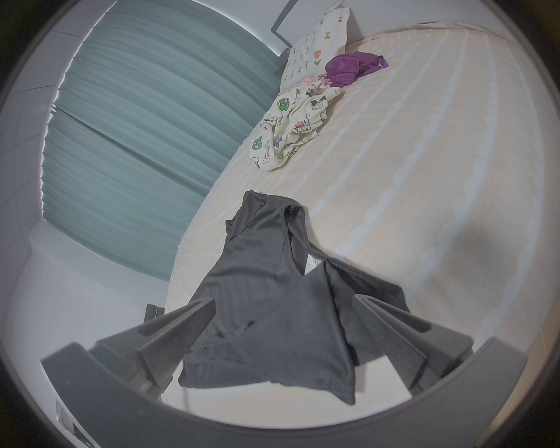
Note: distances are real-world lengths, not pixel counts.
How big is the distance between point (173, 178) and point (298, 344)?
176.1cm

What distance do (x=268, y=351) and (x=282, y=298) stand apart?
2.99 inches

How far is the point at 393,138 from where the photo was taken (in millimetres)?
164

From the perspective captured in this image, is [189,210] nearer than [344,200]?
No

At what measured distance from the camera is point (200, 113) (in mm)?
1104

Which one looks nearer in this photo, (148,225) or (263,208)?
(263,208)

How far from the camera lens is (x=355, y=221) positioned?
168mm

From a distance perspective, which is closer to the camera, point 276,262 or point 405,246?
point 405,246

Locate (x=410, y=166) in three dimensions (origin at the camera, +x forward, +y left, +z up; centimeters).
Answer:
(13.5, -15.2, 6.7)

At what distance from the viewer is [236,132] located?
4.357 feet

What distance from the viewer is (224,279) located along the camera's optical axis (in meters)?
0.331

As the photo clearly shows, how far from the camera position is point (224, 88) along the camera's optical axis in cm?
104.3

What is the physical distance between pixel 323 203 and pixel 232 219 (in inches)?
11.73

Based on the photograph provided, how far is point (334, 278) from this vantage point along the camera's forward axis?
0.149 metres

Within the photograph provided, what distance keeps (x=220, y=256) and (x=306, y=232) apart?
0.955 feet

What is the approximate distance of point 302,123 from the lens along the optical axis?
0.950 feet

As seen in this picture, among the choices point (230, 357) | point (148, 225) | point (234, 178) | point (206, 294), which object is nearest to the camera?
point (230, 357)

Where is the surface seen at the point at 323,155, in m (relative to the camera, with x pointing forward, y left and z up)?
(0.266, -0.082, 0.131)

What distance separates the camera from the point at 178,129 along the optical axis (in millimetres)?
1109

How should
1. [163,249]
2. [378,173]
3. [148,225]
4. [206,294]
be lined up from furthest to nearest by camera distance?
[163,249] → [148,225] → [206,294] → [378,173]

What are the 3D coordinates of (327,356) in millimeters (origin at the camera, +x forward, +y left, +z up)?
(115, -47, -130)

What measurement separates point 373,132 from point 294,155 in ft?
0.636

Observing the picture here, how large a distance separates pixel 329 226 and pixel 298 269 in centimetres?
6.9
